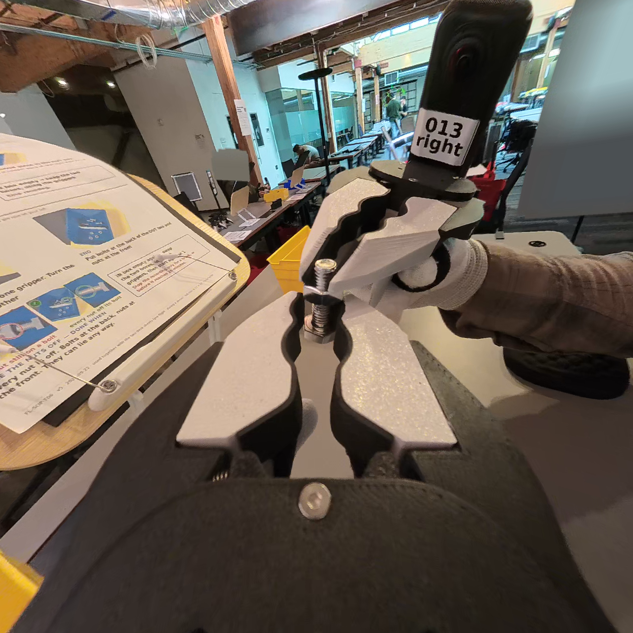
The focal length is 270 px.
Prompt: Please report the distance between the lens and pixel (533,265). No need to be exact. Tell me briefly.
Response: Approximately 10 inches.

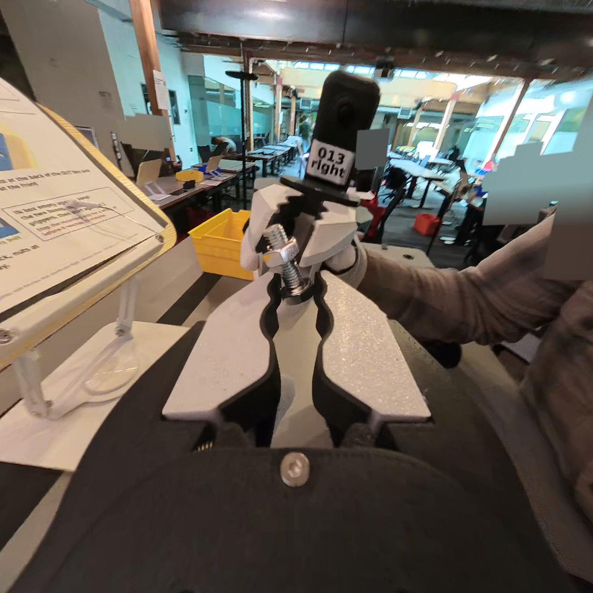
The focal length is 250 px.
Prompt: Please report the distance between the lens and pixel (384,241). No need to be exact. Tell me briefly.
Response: Approximately 161 inches.

